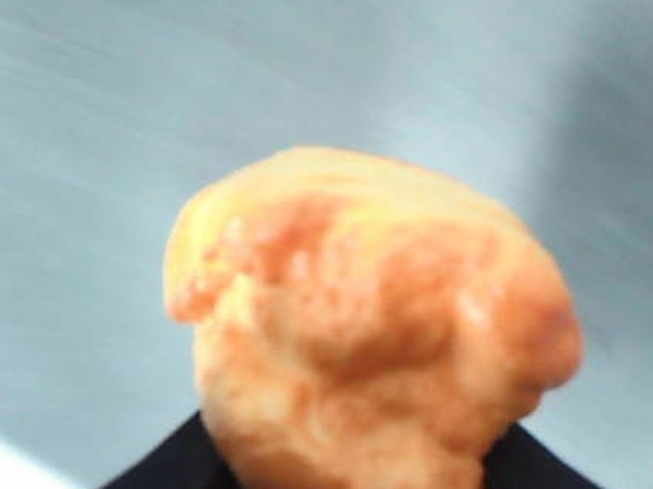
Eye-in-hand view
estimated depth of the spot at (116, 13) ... 25.2 cm
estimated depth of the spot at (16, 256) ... 27.7 cm
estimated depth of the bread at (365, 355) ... 7.5 cm
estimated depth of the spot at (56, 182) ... 26.8 cm
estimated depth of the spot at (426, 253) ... 7.8 cm
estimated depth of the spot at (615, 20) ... 19.9 cm
